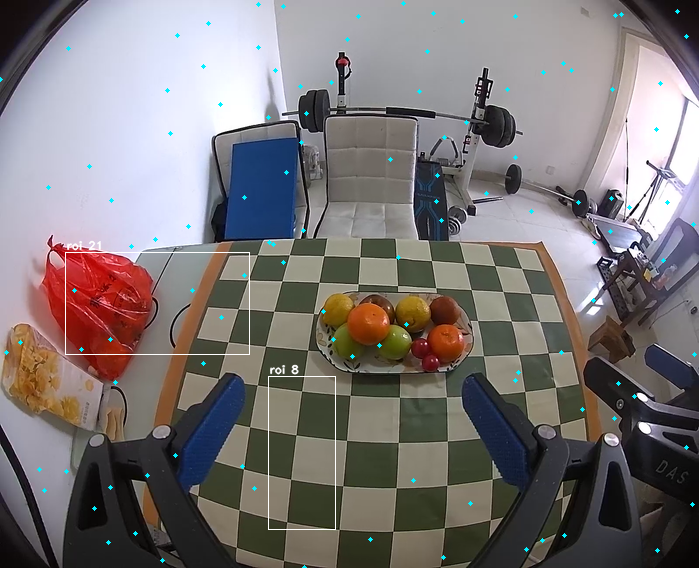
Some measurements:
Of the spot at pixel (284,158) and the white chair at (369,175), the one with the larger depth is the white chair at (369,175).
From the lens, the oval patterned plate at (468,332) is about 16.8 in away.
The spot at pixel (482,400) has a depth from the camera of 3.5 in.
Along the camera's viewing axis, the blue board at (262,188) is 37.3 in out.
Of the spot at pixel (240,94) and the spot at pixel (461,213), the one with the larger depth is the spot at pixel (461,213).
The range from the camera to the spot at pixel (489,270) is 21.2 in.
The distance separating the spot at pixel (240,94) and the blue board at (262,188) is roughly 26.6 in.
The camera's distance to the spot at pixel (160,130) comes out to 22.9 in.
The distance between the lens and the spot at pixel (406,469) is 12.9 in.
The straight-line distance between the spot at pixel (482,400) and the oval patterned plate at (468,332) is 14.7 in.
